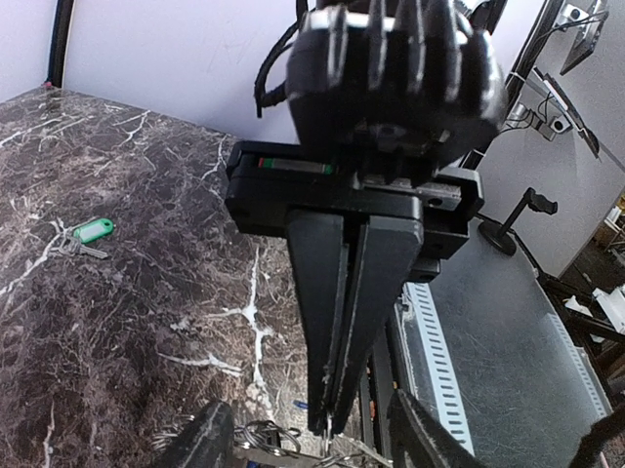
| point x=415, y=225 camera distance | 108 millimetres |
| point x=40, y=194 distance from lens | 316 millimetres |
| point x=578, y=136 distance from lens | 822 millimetres |
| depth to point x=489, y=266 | 588 millimetres |
